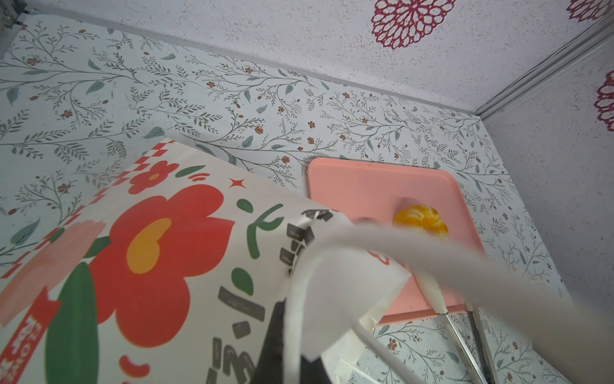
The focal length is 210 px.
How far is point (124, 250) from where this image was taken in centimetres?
16.0

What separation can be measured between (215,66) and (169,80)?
0.313ft

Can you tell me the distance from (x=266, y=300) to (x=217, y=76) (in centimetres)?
43.1

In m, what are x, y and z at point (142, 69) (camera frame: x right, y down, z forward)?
(-0.263, -0.204, 0.388)

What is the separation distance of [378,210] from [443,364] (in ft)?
0.806

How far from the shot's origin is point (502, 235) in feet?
1.646

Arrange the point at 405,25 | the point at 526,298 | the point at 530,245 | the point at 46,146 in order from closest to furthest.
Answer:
the point at 526,298 < the point at 46,146 < the point at 405,25 < the point at 530,245

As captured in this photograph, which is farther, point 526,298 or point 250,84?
point 250,84

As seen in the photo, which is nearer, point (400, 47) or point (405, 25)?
point (405, 25)

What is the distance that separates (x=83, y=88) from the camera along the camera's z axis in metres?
0.342

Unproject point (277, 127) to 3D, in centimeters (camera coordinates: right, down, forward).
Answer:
(-2.4, -11.6, 42.7)

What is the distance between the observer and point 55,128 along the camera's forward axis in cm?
30.7

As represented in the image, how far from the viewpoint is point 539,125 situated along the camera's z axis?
607mm

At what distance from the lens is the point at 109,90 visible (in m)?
0.354

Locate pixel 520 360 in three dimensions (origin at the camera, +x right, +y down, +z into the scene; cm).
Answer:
(41.6, 28.4, 38.7)

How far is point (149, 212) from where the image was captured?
18.5 centimetres

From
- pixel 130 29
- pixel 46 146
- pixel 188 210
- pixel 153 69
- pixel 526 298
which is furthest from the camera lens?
pixel 130 29

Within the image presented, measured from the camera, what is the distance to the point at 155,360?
116mm

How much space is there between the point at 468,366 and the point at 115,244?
0.520 m

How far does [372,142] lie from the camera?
1.617 feet

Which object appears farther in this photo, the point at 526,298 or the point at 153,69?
the point at 153,69

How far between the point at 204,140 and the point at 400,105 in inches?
20.24

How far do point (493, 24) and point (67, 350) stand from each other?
2.707 feet
